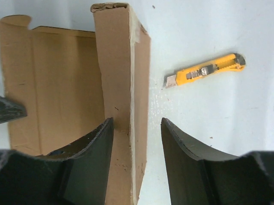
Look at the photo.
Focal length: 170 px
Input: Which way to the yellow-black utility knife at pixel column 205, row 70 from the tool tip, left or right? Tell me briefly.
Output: Right, no doubt.
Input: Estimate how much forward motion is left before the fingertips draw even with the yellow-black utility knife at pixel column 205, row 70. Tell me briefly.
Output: Roughly 13.3 centimeters.
